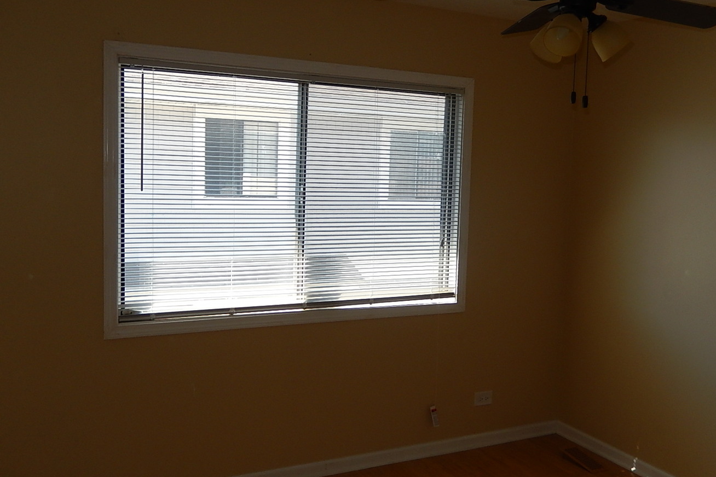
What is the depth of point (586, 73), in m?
1.95
